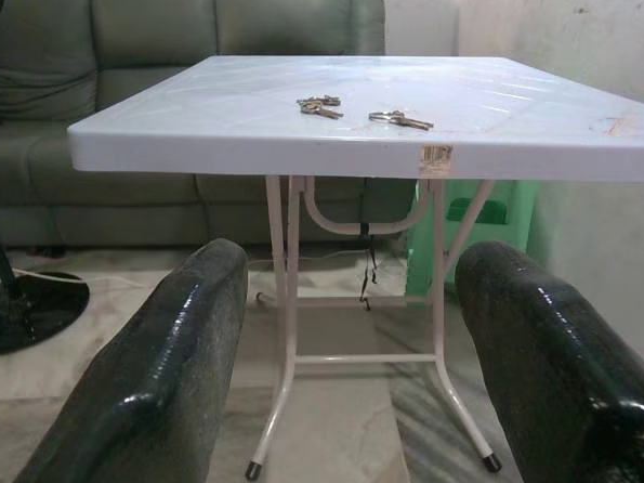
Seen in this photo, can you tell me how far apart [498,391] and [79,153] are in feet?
1.541

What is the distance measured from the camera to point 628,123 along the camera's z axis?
1.651 ft

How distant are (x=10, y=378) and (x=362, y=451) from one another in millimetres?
860

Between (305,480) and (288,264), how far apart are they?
42.6cm

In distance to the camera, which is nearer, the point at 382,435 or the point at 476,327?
the point at 476,327

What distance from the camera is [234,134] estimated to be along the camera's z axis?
0.433 m

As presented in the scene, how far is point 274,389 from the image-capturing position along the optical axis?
105.5 centimetres

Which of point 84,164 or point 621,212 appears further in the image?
point 621,212

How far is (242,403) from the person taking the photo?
3.348 ft

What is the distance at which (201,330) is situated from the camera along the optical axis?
0.066 meters

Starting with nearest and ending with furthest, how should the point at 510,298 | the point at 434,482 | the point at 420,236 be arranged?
the point at 510,298 < the point at 434,482 < the point at 420,236

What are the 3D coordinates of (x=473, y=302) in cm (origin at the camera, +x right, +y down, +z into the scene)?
(3.3, 1.3, 9.6)

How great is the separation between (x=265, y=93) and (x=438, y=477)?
78.3 centimetres

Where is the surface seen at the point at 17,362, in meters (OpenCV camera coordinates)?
(-0.772, 0.306, 1.124)

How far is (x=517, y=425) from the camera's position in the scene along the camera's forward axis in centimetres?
7.6

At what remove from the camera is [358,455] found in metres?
0.915

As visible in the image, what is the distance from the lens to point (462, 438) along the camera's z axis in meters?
0.946

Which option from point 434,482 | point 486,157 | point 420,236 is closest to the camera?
point 486,157

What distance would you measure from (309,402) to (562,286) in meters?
1.018

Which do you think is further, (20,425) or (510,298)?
(20,425)

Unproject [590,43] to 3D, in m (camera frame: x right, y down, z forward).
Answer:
(0.648, -0.477, 1.059)

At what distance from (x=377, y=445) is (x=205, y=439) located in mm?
959

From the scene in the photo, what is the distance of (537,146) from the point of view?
43.3 cm
